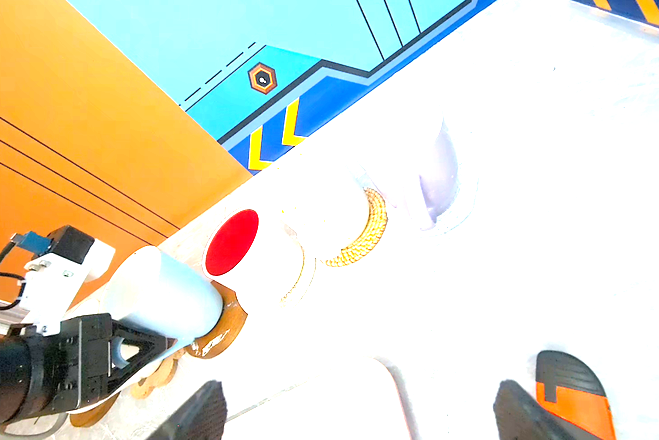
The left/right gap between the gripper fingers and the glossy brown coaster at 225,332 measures 17 cm to the left.
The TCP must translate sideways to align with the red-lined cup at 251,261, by 11 cm to the left.
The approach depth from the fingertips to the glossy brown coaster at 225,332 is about 22 cm.
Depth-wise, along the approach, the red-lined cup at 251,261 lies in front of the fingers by 20 cm.
